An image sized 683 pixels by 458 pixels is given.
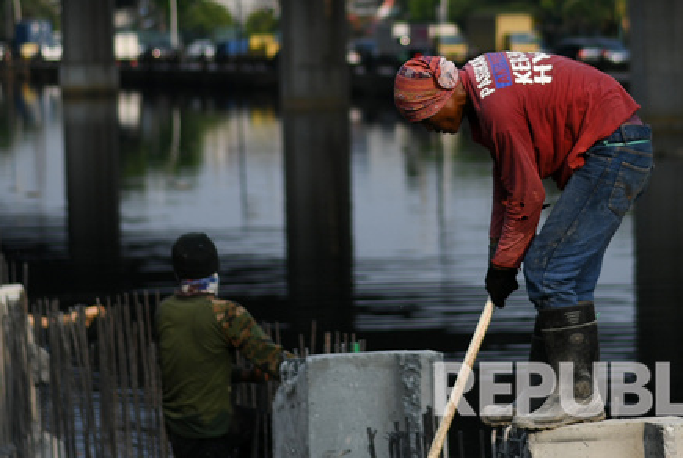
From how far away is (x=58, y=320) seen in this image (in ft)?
31.9

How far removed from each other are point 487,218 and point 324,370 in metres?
20.0

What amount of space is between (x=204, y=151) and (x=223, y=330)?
3646cm

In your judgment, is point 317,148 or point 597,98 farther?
point 317,148

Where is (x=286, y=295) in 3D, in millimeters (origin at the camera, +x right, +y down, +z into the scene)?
(-647, 785, 19623)

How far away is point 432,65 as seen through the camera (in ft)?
22.0

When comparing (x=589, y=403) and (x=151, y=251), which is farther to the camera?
(x=151, y=251)

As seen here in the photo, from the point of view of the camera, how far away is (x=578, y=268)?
22.6ft

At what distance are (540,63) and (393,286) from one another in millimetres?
13210

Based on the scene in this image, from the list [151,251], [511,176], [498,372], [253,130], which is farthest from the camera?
[253,130]

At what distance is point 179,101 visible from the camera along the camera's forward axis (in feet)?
260

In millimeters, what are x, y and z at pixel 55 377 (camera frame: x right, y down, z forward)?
(-1657, 860, 9672)

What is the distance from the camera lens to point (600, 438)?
6.62m

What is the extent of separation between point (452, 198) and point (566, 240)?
941 inches

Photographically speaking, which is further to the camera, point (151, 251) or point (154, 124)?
point (154, 124)

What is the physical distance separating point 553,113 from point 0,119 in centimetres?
6057

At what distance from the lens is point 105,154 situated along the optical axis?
44.2 meters

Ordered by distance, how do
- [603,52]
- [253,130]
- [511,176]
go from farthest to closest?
[603,52]
[253,130]
[511,176]

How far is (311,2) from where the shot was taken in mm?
64454

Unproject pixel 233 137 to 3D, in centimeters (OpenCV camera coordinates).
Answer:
(-334, -284, 5130)

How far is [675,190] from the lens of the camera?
1215 inches

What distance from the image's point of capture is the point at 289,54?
64884 millimetres

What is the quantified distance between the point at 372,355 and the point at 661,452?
143cm
